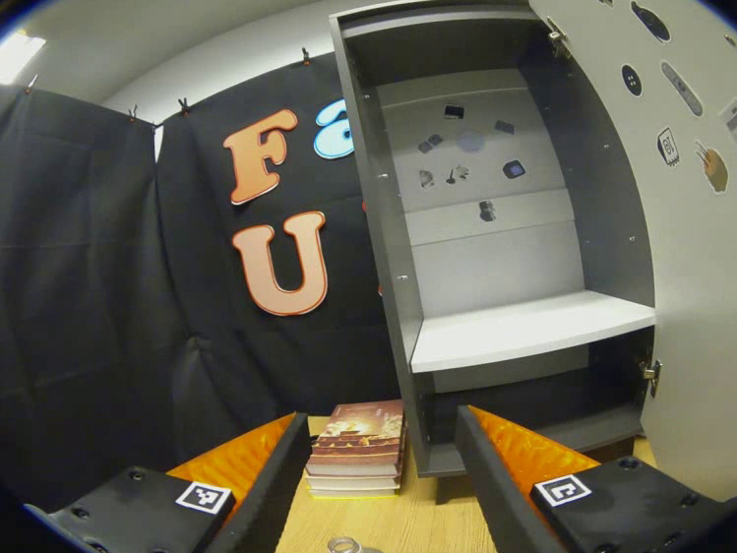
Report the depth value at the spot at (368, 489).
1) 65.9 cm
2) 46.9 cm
2
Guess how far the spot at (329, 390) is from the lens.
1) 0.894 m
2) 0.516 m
1
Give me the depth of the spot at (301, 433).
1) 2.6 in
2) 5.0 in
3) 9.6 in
2
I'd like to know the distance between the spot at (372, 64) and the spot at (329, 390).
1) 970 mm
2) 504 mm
1
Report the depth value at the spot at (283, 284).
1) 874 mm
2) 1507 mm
1
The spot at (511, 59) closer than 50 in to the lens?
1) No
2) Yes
2
